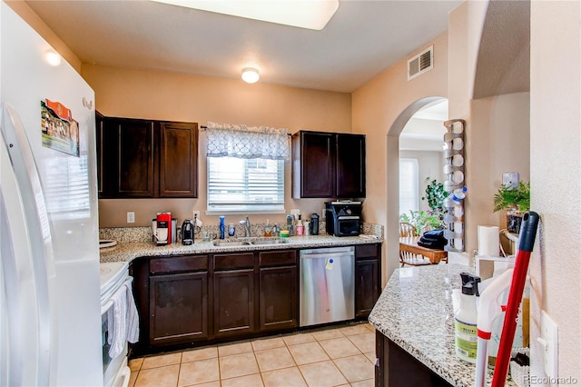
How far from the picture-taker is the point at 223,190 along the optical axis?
11.0 feet

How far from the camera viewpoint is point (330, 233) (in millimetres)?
3502

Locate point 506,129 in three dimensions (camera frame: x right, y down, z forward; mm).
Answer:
(1470, -436, 1936)

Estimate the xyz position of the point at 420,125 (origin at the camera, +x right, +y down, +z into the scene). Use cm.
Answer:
(257, -134, 561)

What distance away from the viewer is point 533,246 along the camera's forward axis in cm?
63

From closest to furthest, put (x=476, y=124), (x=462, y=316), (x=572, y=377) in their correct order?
(x=572, y=377)
(x=462, y=316)
(x=476, y=124)

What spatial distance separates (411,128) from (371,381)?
467 centimetres

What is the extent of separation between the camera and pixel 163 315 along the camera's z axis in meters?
2.57

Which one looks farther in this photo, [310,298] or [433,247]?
[433,247]

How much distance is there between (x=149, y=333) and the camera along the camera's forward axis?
254 cm

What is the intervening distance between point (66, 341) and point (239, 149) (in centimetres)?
251

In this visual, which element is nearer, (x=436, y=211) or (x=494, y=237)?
(x=494, y=237)

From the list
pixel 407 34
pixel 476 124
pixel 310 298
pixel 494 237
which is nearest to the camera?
pixel 494 237

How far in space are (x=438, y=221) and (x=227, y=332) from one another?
4622 mm

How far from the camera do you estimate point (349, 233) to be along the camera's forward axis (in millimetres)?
3373

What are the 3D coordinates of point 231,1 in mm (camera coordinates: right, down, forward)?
(-425, -1392, 2059)

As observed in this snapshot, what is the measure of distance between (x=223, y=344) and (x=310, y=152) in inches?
87.1

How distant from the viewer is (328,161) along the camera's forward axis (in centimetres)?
339

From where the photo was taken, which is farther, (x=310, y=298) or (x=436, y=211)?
(x=436, y=211)

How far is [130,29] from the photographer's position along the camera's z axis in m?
2.35

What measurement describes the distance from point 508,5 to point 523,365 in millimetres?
1526

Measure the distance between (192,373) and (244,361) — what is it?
432 mm

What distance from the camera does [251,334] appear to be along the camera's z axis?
2826 millimetres
